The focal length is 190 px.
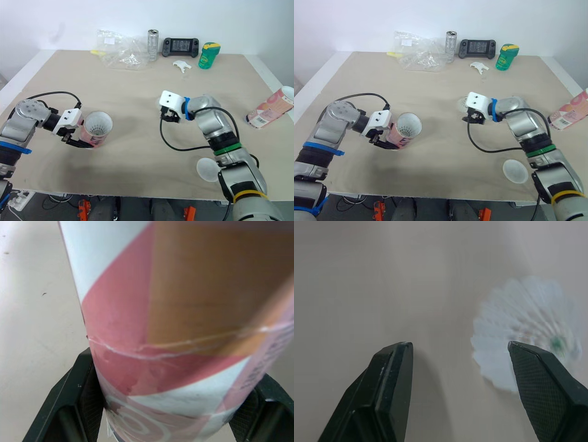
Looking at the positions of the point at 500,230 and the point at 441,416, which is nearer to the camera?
the point at 441,416

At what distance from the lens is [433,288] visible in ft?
0.376

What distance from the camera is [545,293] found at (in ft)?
0.454

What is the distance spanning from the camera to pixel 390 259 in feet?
0.357

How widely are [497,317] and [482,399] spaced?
0.053 meters

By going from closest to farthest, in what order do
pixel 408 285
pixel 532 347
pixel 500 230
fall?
pixel 532 347
pixel 408 285
pixel 500 230

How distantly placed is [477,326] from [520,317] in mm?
34

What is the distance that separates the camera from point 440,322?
0.111 m

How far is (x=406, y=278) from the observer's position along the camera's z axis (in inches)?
4.32

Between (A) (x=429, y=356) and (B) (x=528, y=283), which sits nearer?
(A) (x=429, y=356)

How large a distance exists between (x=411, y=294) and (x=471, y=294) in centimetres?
3.9

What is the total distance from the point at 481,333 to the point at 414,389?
2.09 inches

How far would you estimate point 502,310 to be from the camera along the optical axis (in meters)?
0.126

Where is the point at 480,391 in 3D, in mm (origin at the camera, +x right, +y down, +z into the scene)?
(23, 35, 110)

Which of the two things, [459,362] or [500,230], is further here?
[500,230]

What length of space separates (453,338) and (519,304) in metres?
0.055

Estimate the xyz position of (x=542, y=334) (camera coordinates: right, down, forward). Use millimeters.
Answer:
(72, 2, 130)

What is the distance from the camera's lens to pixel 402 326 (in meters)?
0.103

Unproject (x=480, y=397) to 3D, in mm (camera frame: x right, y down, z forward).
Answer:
(23, 39, 109)

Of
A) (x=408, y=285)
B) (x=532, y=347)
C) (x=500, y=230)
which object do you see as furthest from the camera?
(x=500, y=230)

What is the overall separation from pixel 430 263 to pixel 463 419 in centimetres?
9.5

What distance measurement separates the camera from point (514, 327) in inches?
4.94

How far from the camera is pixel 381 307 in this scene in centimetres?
10.1
